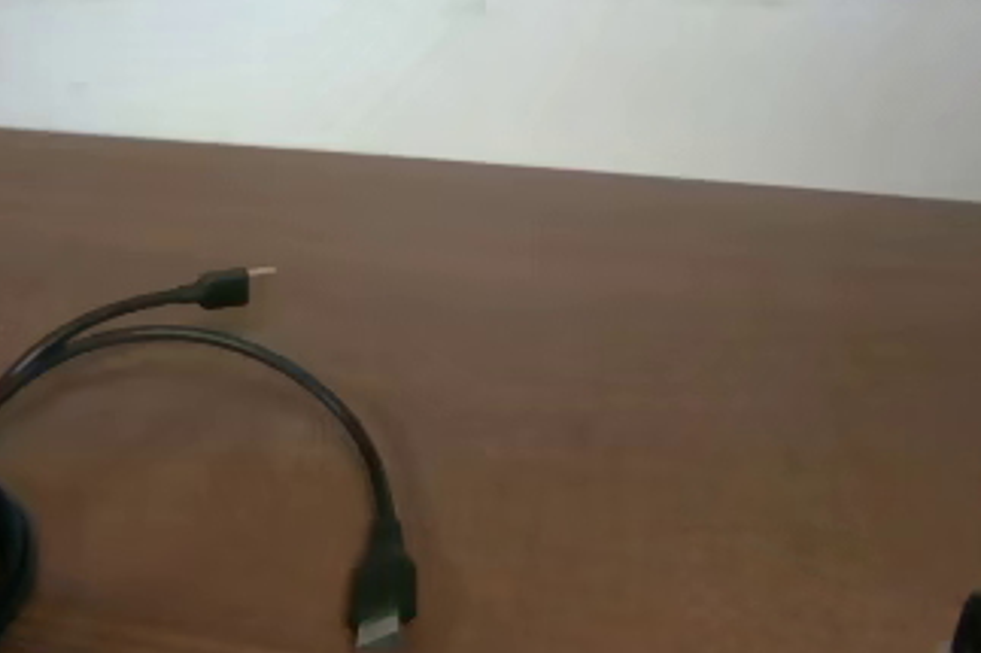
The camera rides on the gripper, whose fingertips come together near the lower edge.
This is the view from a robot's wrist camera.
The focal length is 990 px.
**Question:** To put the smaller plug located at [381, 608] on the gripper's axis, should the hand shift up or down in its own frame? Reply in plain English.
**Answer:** For pointing at the smaller plug located at [381, 608], the required vertical shift in the end effector's frame is down.

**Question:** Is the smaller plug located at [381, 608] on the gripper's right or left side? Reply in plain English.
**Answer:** The smaller plug located at [381, 608] lies to the gripper's left.

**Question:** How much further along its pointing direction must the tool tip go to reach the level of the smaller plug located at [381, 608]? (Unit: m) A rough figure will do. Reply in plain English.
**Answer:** Ignoring sideways offset, the smaller plug located at [381, 608] is ahead of the fingertips along the tool axis by 0.16 m.

